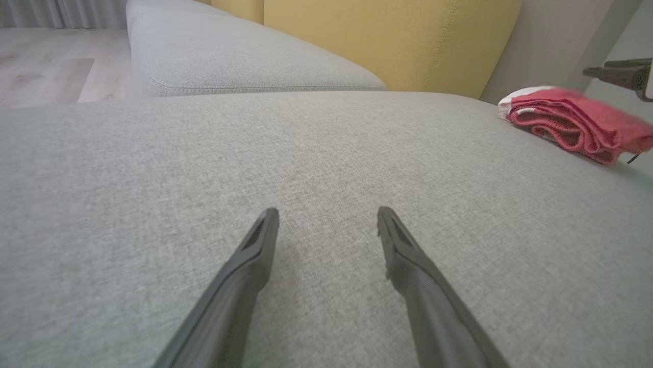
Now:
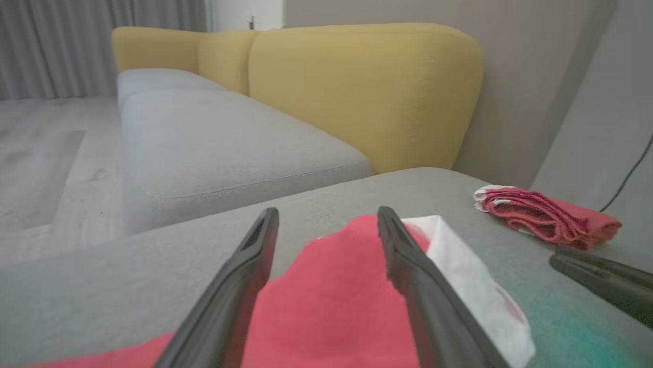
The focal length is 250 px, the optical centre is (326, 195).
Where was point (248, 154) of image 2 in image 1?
[261, 60]
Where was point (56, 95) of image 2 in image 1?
[64, 25]
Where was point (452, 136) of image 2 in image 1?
[479, 68]
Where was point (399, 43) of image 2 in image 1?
out of view
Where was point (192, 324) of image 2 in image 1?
on the gripper
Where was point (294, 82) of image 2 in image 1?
[313, 6]
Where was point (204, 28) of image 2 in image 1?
out of view
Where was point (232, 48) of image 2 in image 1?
out of view
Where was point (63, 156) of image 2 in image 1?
[72, 80]
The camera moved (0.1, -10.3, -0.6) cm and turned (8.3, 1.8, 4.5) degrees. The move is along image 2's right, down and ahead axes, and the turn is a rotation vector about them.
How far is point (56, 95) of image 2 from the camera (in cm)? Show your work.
Same point in image 1: (64, 25)
Lens distortion: too large to triangulate
Estimated depth ≈ 233.0 cm
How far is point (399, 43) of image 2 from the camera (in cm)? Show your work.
Same point in image 1: out of view, so can't triangulate
Estimated depth ≈ 62.9 cm
